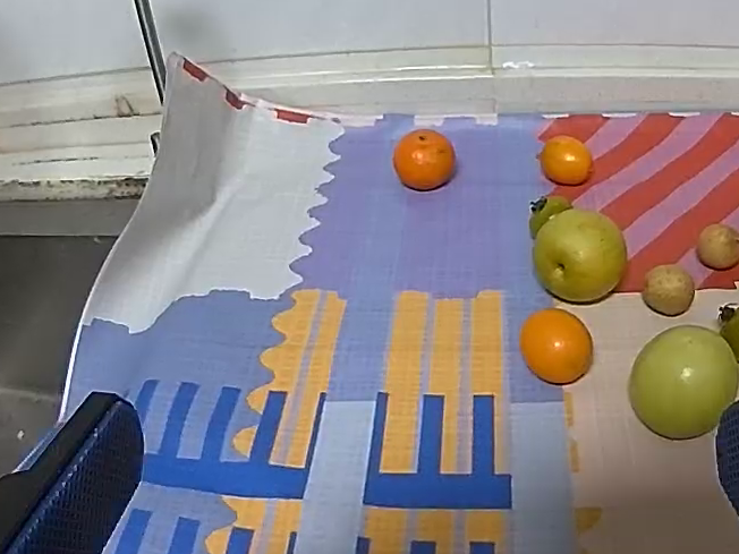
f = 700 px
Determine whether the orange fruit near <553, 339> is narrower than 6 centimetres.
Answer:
yep
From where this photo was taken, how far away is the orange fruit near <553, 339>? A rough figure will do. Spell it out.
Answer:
thirty-one centimetres
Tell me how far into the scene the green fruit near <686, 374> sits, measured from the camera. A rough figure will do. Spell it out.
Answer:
twenty-seven centimetres
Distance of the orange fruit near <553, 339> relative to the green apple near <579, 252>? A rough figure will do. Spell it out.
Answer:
five centimetres
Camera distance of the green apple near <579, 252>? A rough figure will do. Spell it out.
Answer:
thirty-four centimetres
